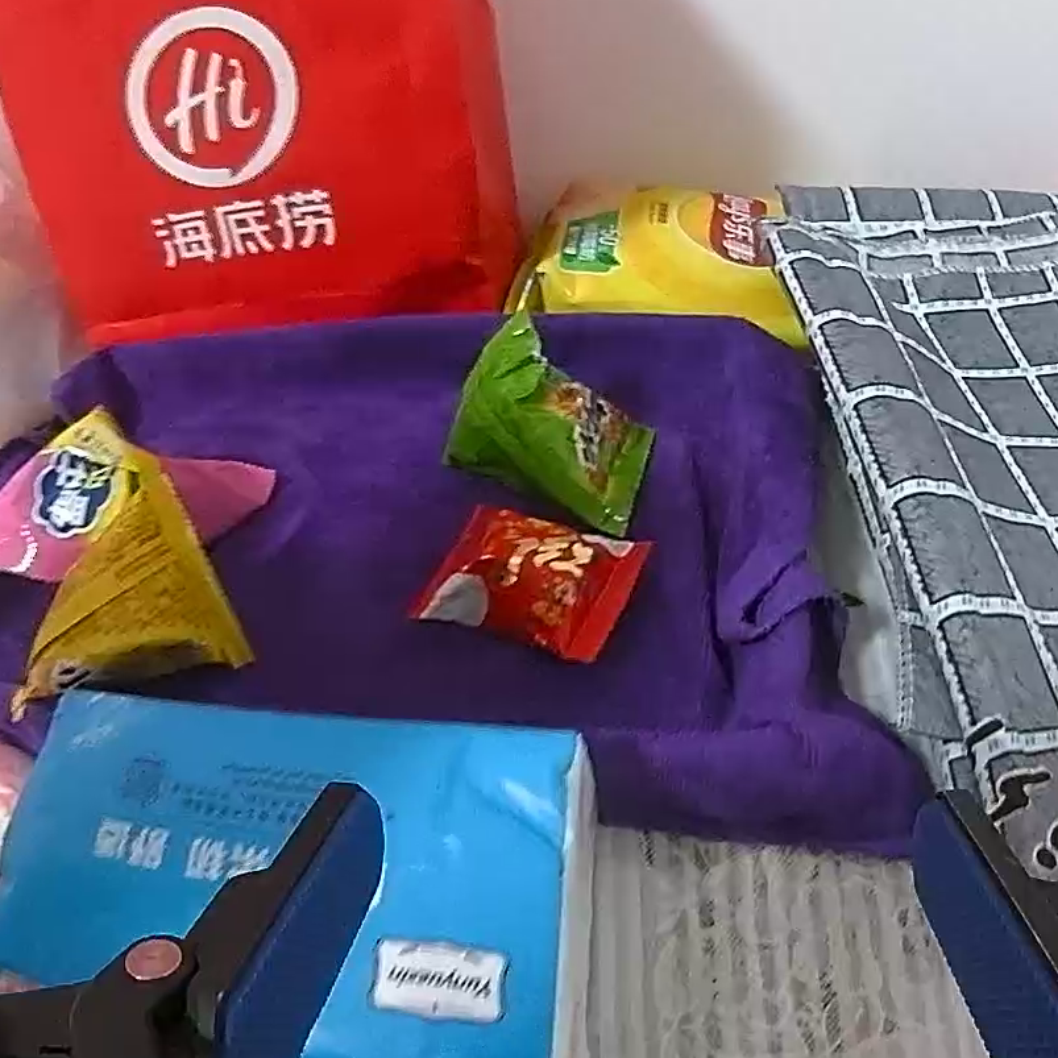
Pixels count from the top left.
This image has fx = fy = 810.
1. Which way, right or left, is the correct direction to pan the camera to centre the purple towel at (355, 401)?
left
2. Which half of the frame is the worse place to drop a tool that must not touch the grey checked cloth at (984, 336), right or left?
right
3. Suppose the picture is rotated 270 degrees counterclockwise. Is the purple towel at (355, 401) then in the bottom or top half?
top
